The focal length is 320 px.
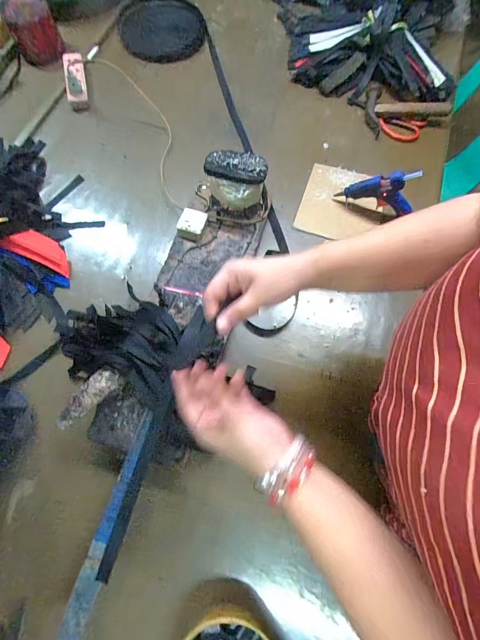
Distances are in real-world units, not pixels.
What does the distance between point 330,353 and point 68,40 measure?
0.93 meters

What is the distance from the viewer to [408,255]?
0.33 m

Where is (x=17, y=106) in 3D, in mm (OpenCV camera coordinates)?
(-468, -447, 679)

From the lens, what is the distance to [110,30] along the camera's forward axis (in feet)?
2.48

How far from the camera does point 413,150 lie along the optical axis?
2.544 ft

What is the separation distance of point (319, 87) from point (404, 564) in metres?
0.89

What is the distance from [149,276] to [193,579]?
47.1 centimetres

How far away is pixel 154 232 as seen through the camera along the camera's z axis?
0.62m

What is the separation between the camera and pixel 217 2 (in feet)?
2.84

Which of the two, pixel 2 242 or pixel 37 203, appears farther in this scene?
pixel 37 203

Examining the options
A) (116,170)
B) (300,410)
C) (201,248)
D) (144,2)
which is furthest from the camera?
(144,2)

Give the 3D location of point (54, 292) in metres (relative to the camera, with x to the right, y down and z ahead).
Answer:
(-0.326, -0.048, 0.561)

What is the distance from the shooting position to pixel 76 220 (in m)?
0.63

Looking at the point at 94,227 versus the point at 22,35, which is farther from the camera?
the point at 22,35

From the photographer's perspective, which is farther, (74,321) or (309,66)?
(309,66)

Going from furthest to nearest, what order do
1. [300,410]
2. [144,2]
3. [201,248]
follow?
[144,2]
[201,248]
[300,410]

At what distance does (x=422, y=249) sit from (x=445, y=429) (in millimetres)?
195

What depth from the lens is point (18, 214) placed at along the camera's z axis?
57.9 cm

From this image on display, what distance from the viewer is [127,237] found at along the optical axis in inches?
24.03

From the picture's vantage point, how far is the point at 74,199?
0.64 meters

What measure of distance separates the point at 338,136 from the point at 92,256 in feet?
1.96

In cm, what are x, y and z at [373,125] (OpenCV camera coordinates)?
(29.2, -42.7, 73.3)

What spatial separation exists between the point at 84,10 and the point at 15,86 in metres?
0.24
